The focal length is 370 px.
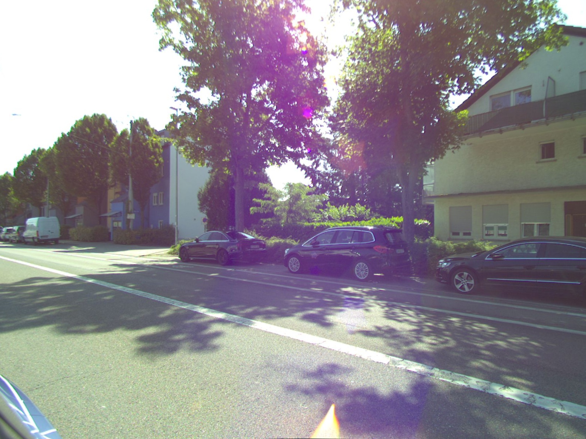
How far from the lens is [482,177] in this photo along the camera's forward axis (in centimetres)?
1827

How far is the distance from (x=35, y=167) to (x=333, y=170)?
4464 centimetres

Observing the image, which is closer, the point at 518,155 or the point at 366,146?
the point at 366,146

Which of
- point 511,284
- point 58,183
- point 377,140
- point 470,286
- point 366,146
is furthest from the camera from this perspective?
point 58,183

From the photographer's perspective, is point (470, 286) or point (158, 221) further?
point (158, 221)

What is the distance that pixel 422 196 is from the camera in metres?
19.6

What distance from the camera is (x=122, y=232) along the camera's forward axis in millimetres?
33373

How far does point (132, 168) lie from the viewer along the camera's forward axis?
3170 centimetres

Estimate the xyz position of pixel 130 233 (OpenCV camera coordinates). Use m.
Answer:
(-14.01, 1.19, 32.30)

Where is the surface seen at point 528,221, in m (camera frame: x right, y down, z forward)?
(11.03, 0.10, 16.63)

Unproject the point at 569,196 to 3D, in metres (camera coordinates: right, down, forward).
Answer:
(12.00, -0.99, 15.34)

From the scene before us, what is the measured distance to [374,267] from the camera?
34.3 ft

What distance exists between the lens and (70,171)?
3765 centimetres

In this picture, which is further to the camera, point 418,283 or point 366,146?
point 366,146

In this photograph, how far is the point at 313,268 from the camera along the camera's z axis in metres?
12.0

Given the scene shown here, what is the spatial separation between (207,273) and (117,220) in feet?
93.1

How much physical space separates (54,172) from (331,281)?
4712cm

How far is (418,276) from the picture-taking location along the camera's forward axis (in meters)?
11.5

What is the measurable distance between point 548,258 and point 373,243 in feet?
14.4

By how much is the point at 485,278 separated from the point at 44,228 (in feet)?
129

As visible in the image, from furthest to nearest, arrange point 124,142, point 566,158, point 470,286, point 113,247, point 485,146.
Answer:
point 124,142 > point 113,247 > point 485,146 > point 566,158 > point 470,286

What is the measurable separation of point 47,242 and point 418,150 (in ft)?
121

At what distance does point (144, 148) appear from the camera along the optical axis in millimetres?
32067
